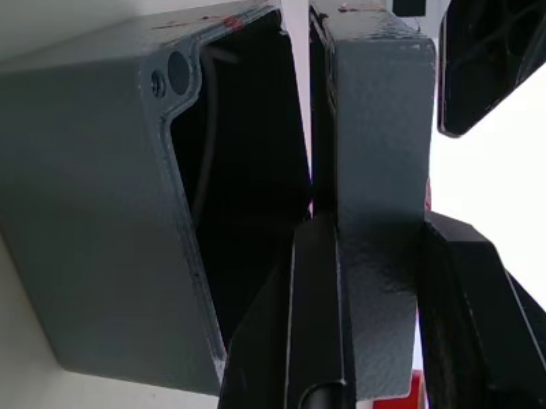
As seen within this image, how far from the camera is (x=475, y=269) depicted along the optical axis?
69 millimetres

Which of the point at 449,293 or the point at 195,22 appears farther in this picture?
the point at 195,22

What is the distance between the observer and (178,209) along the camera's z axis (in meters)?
0.094

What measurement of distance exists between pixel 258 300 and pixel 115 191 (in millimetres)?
38

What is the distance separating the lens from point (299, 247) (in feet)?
0.266

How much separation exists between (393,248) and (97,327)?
66 millimetres

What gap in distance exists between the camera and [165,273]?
10.2cm

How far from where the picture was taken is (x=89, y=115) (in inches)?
3.52

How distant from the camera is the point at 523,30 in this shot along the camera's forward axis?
0.398 ft

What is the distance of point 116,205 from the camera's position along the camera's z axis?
97mm

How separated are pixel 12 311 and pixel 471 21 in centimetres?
12.2

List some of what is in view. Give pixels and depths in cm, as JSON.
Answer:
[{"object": "open box", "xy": [109, 226], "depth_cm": 10.1}, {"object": "lid", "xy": [376, 130], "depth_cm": 8.1}]

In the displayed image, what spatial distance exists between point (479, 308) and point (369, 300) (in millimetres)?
31

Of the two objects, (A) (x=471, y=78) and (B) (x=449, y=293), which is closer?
(B) (x=449, y=293)

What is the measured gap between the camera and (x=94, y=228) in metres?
0.102

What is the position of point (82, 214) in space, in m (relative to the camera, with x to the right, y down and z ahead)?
(-0.036, 0.002, 0.101)

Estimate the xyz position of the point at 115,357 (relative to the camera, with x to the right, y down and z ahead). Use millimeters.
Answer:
(-34, 34, 118)
